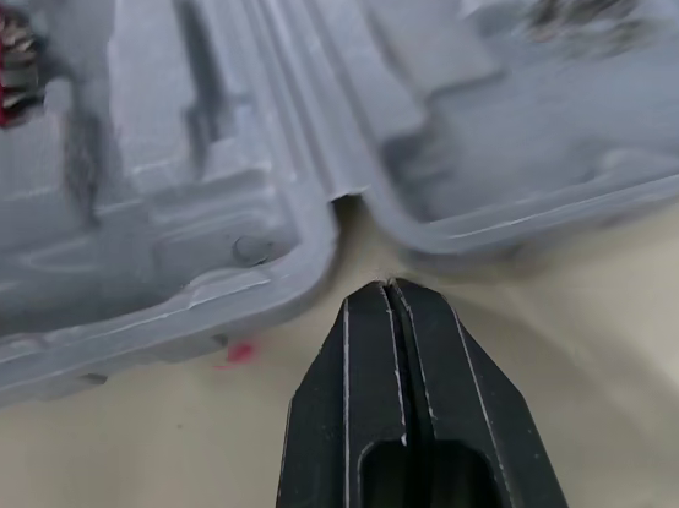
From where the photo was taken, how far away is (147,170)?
115 mm

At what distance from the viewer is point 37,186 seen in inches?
4.37

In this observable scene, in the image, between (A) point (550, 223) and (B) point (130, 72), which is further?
(B) point (130, 72)

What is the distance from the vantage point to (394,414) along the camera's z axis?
0.060 metres

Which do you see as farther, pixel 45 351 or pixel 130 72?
pixel 130 72

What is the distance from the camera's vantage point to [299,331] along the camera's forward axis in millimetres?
102

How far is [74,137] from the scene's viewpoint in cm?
11.8

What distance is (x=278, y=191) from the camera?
0.109 meters

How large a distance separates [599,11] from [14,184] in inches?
6.31

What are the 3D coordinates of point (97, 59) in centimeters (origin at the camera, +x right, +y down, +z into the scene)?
(-6.7, -5.4, 13.4)

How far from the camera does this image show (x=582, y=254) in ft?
0.351

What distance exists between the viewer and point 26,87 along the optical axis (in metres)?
0.127

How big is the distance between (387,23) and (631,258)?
3.36 inches

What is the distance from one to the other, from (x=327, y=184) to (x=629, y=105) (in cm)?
8.4

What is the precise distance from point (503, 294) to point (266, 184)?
0.058m

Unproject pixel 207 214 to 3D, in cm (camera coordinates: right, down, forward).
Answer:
(-3.0, -0.9, 11.1)

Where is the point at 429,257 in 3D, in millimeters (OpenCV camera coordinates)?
(18, 1, 98)

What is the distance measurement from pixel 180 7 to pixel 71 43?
0.032 m

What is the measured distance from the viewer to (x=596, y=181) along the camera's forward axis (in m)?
0.103

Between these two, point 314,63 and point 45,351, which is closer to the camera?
point 45,351

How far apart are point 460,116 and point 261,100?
50 millimetres
